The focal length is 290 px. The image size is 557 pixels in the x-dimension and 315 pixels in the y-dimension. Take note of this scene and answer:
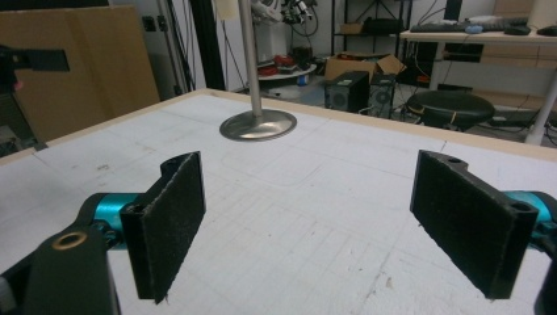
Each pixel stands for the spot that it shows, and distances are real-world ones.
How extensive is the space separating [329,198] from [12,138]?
2.28 meters

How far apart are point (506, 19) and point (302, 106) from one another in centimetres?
153.2

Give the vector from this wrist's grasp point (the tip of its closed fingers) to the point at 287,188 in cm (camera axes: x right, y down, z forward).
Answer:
(0.2, 3.3, 25.2)

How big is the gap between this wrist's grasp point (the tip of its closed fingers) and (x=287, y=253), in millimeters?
181

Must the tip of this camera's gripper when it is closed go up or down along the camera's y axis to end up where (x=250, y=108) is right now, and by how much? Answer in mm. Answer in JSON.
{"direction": "up", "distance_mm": 116}

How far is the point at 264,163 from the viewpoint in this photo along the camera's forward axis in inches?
16.66

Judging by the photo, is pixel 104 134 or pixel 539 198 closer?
pixel 539 198

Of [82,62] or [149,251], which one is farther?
[82,62]

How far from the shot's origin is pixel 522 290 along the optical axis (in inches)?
8.78

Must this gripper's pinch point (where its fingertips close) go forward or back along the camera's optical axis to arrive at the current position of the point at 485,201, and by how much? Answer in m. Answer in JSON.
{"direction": "back", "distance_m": 0.043}

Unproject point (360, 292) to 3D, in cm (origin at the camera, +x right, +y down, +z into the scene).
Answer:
(6.7, 11.0, 23.1)

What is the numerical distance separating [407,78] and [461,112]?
2032 mm

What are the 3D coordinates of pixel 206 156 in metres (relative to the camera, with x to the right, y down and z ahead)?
(-0.115, 0.000, 0.456)

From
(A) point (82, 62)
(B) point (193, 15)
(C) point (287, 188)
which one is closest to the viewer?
(C) point (287, 188)

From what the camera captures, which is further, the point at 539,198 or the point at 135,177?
the point at 135,177

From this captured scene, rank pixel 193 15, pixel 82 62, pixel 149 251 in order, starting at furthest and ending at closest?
pixel 82 62 → pixel 193 15 → pixel 149 251

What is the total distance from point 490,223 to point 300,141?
0.41 metres

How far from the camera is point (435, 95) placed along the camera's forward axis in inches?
48.02

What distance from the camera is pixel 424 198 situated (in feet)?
0.32

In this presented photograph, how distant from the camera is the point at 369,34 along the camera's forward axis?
3.12 meters

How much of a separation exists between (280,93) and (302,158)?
2.59 m

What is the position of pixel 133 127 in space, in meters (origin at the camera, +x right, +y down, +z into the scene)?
(-0.302, -0.060, 0.590)

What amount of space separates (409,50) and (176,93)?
2.39 m

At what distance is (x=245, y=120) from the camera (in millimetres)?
555

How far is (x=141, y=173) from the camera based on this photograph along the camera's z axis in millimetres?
423

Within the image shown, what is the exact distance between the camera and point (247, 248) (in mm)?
280

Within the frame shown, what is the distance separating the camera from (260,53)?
3.31 m
